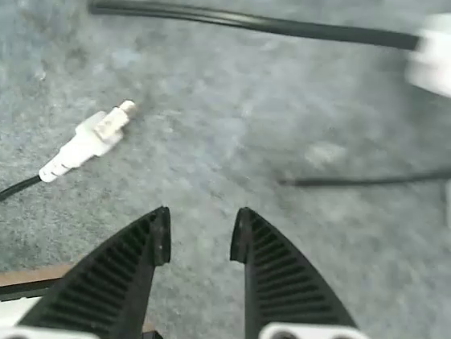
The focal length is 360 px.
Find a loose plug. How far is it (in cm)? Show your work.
Position in the image: (93, 141)
Opposite edges: (39, 171), (133, 112)
Span in pixels = sqrt((133 - 39)^2 + (171 - 112)^2) = 111 px
Real span: about 5.2 cm
Distance from the camera = focal length * real span / span in pixels = 360 * 5.2 / 111 = 16.9 cm
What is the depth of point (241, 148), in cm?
16.8
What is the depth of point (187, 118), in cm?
16.2
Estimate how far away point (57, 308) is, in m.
0.082
